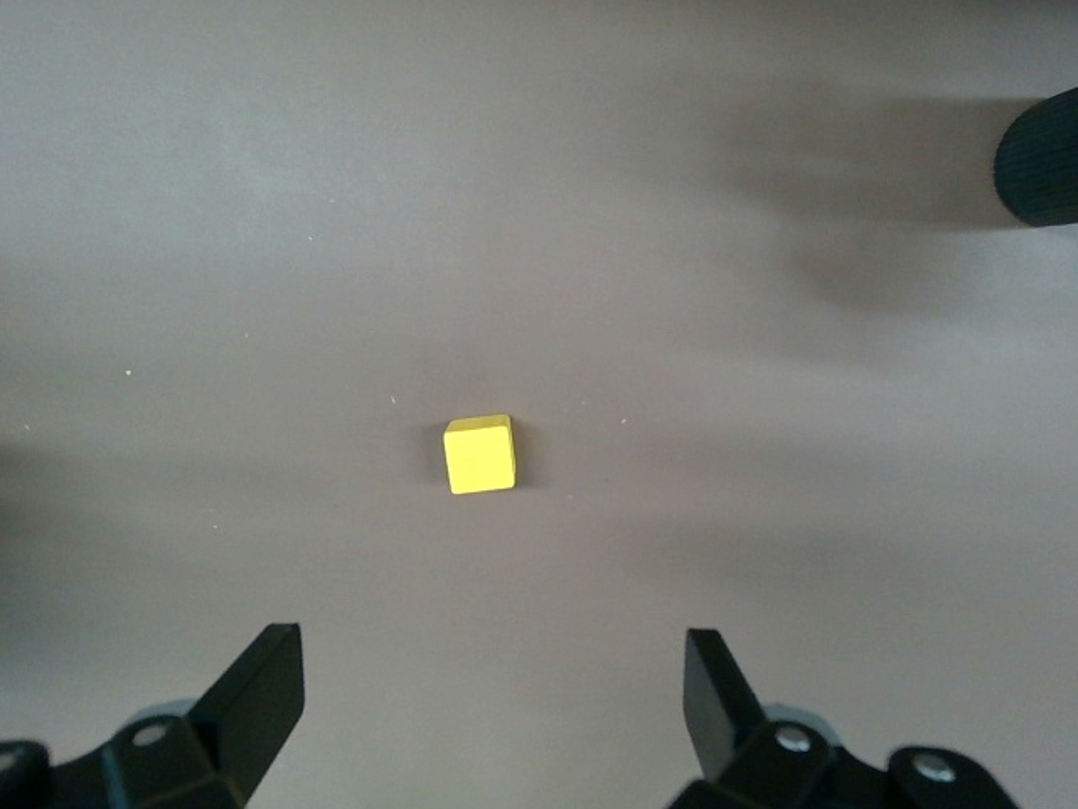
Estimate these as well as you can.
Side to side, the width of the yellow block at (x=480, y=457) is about 54 mm.
